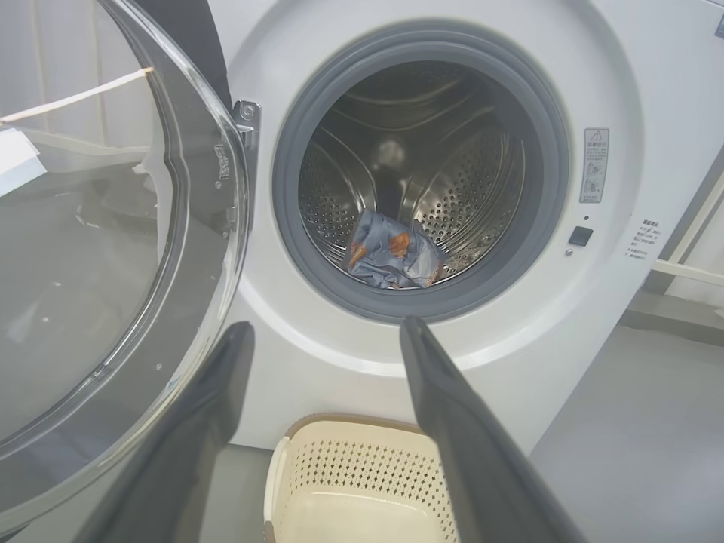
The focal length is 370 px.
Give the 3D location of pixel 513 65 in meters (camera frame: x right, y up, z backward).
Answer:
(0.147, 0.200, -0.374)

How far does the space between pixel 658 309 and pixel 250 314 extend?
1.599m

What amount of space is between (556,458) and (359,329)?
0.558 metres

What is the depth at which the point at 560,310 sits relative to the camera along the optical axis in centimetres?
48.3

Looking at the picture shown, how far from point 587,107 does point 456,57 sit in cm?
14.5

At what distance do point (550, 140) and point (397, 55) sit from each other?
0.182m

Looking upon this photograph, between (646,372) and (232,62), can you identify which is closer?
(232,62)

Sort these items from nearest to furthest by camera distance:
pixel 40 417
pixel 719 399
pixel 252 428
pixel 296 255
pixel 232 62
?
1. pixel 40 417
2. pixel 232 62
3. pixel 296 255
4. pixel 252 428
5. pixel 719 399

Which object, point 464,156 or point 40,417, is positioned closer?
point 40,417

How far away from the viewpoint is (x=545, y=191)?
0.428m

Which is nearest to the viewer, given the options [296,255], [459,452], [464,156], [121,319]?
[459,452]

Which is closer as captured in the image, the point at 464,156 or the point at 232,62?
the point at 232,62

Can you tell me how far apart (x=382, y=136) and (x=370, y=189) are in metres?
0.104

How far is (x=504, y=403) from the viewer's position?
21.40 inches

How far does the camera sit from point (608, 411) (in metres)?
0.930

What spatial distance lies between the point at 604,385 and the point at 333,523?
34.30 inches

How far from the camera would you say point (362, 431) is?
1.793 ft

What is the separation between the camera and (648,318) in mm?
1394

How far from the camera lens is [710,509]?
2.333ft

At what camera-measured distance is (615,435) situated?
85.3 cm

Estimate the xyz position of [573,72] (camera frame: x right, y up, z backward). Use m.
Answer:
(0.208, 0.196, -0.378)

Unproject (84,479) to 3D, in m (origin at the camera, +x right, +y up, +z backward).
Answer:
(-0.141, -0.106, -0.171)

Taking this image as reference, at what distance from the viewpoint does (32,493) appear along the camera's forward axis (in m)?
0.145
